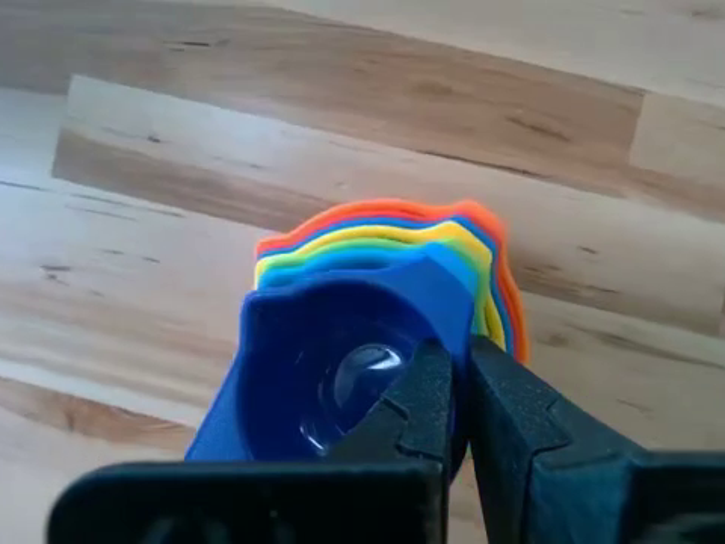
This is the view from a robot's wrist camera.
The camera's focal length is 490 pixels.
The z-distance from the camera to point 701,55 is 6.9 in.
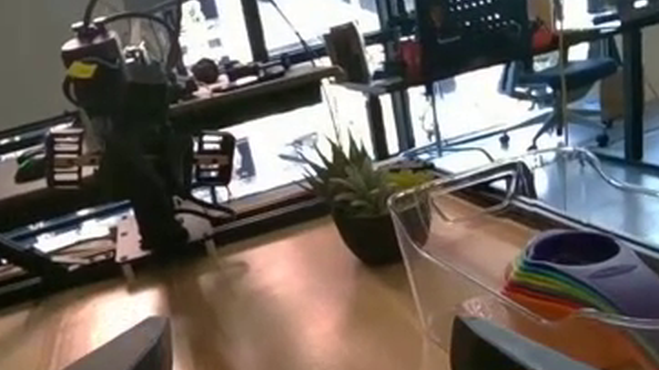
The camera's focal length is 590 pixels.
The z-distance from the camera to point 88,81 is 22.5 in.
